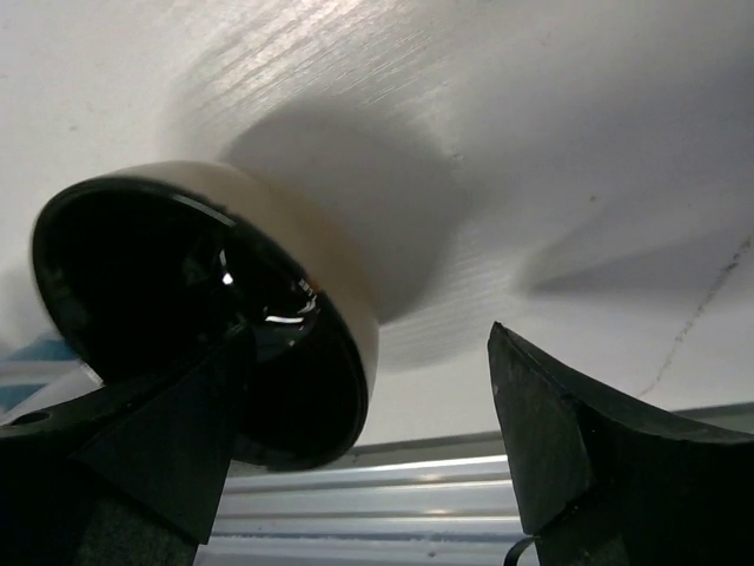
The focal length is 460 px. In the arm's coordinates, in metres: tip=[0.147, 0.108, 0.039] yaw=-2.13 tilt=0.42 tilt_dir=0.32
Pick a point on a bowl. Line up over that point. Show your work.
Bowl: pixel (212, 295)
Spot straight below the gripper: (402, 280)
Error right in the picture ≈ -0.074 m
Error up in the picture ≈ -0.011 m
Picture right, in the arm's axes = (cos(yaw), sin(yaw)) = (cos(-2.13), sin(-2.13)) = (-0.531, -0.848)
Picture up, in the arm's axes = (-sin(yaw), cos(yaw)) = (0.848, -0.531)
Move = error right · picture right + error up · picture up = -0.074 · (-0.531, -0.848) + (-0.011) · (0.848, -0.531) = (0.030, 0.069) m
Goal = tip + move = (0.147, 0.108) + (0.030, 0.069) = (0.177, 0.177) m
Length of the move = √(0.030² + 0.069²) = 0.075 m
Lined up already (within 0.02 m)? 0.075 ≥ 0.02, so no
